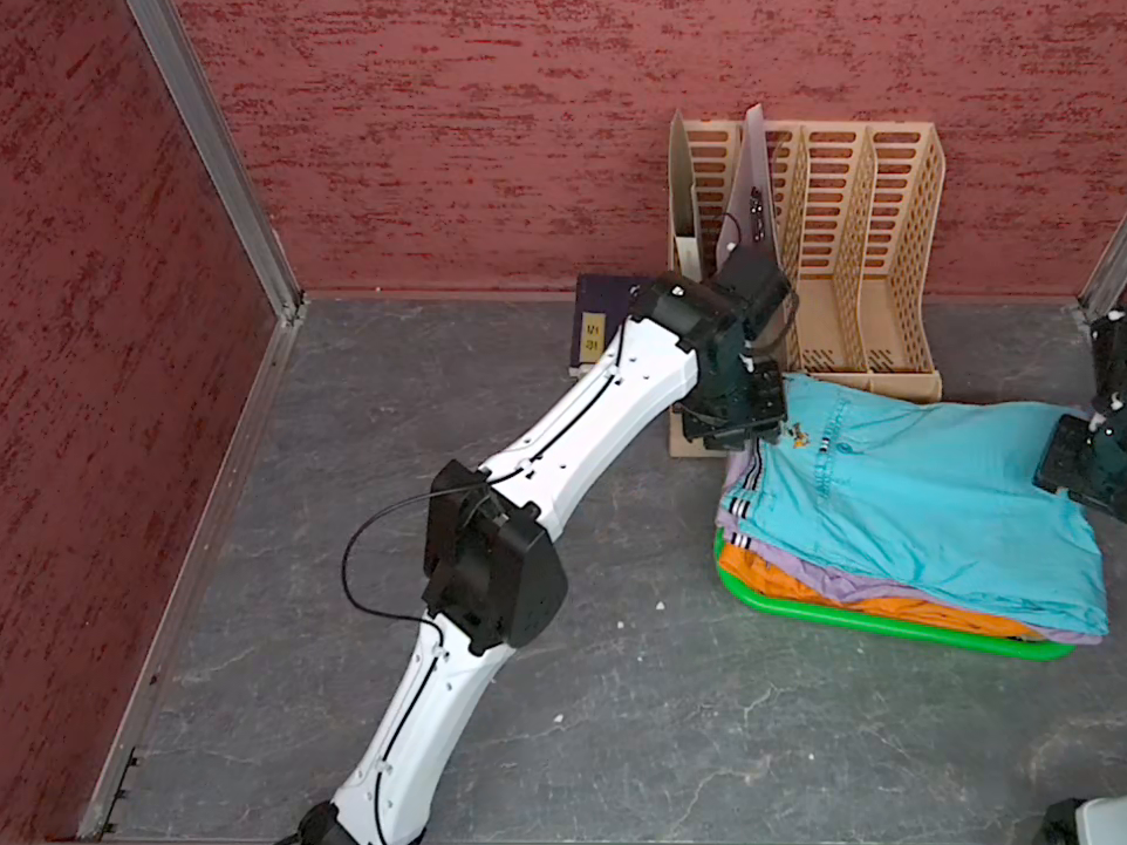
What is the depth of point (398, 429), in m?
1.084
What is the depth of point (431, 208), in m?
1.150
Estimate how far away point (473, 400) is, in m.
1.121
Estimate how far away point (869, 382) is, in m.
1.021
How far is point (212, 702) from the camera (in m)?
0.868
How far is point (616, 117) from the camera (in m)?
1.042
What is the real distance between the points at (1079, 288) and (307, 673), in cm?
115.2
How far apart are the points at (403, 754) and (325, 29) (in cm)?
76.8
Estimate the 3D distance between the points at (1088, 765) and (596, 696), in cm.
49.4
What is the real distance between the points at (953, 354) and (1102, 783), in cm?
55.2
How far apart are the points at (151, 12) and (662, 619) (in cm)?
85.5
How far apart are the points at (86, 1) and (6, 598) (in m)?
0.568
